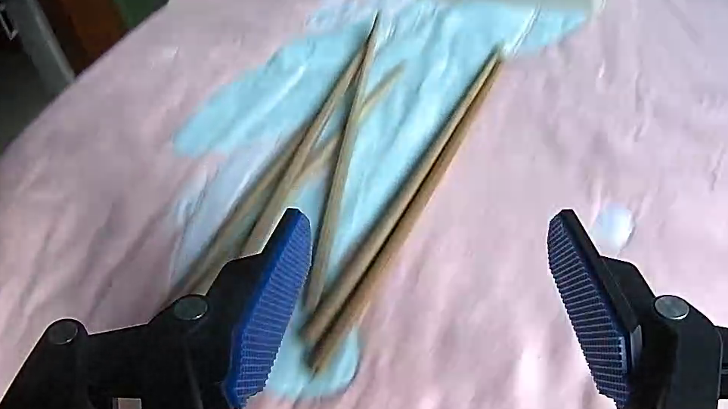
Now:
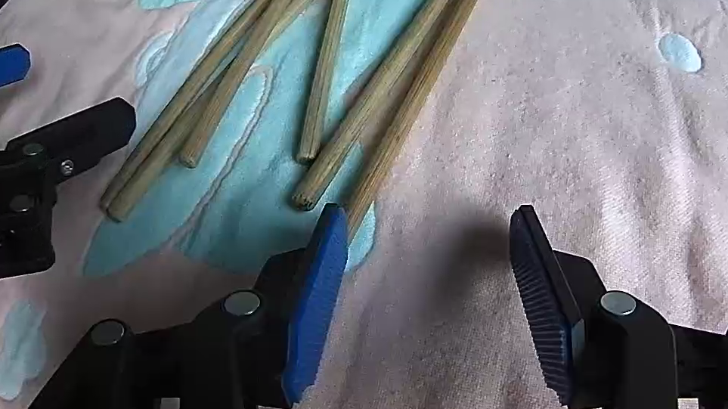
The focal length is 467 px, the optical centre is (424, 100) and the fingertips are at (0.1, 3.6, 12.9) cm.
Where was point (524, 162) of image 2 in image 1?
[467, 321]
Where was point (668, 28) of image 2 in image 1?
[607, 202]
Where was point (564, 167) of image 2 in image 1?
[496, 326]
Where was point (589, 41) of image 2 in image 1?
[535, 217]
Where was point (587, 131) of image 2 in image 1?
[519, 298]
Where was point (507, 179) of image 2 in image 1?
[453, 334]
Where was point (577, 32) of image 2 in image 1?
[527, 209]
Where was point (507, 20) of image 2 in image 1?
[472, 196]
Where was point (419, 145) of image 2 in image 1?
[392, 302]
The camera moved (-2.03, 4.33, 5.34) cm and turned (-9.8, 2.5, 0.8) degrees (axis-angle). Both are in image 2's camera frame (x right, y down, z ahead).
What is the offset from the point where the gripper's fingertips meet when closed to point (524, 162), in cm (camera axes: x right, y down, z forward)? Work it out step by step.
Match in image 1: (467, 321)
Lens distortion: large, but it has little effect on this depth
Corrected for the turn = (467, 321) rotated by (9.8, -2.5, -0.8) degrees = (447, 229)
Shift in x = 447 - 524 = -77 px
Pixels from centre = 447 - 424 = 23 px
Depth = (focal length * move right - pixels from centre * move ahead) / shift = (467 * (-2.03) - 23 * 5.34) / (-77) = (-948.01 - 122.82) / (-77) = -1070.83 / (-77) = 13.9 cm
Right of the camera = (x - centre x) * depth / focal length = (524 - 424) * 13.9 / 467 = 3.0 cm
Down from the camera = (y - centre y) * depth / focal length = (162 - 100) * 13.9 / 467 = 1.8 cm
Offset = (right, down, depth) - fingertips = (3.0, 1.8, 13.9) - (0.1, 3.6, 12.9) = (2.9, -1.8, 1.0) cm
Between the fingers? maybe
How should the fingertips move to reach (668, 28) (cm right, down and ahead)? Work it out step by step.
Match in image 1: (607, 202)
Lens distortion: too large to triangulate
Depth ~ 17.9 cm
Right of the camera ~ 10.5 cm
Down from the camera ~ -3.1 cm
Offset = (right, down, depth) - fingertips = (10.5, -3.1, 17.9) - (0.1, 3.6, 12.9) = (10.4, -6.7, 5.0) cm
Between the fingers? no
